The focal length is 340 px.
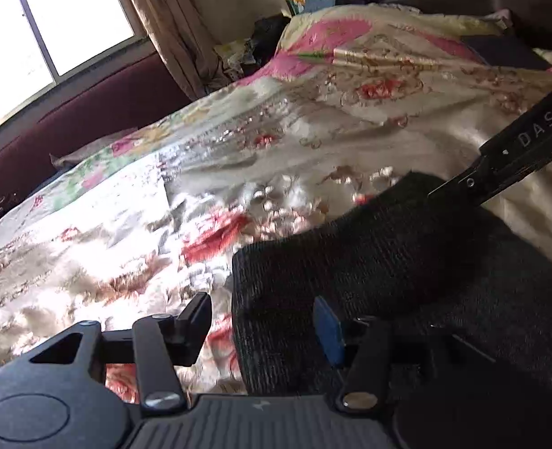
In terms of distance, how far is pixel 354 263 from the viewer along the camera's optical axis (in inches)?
9.02

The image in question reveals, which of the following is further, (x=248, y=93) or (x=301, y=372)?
(x=248, y=93)

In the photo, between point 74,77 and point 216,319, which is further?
point 74,77

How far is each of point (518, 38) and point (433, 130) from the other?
617 mm

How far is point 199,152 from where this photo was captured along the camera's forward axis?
67.8cm

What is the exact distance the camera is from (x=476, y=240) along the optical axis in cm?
21.7

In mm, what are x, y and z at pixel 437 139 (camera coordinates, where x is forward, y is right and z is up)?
(418, 225, 117)

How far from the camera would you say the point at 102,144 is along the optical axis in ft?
5.741

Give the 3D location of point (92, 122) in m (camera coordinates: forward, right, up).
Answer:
(1.846, -1.162, 0.652)

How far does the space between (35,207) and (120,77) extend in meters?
1.340

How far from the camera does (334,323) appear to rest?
0.102 m

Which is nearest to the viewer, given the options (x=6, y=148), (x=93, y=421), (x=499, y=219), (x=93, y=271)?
(x=93, y=421)

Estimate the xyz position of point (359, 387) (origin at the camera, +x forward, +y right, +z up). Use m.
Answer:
(0.065, 0.018, -0.035)

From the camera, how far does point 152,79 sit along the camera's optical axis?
6.344 ft

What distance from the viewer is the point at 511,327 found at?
150mm

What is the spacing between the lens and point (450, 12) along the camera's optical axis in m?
0.805

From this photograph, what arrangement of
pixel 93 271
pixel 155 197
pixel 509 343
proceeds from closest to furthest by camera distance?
pixel 509 343, pixel 93 271, pixel 155 197

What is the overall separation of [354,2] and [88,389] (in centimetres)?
141.8

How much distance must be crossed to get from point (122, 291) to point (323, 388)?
0.980ft

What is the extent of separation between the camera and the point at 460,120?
431 mm

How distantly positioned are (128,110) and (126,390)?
2.069m

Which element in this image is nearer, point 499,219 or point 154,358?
point 154,358

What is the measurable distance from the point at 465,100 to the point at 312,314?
18.14 inches
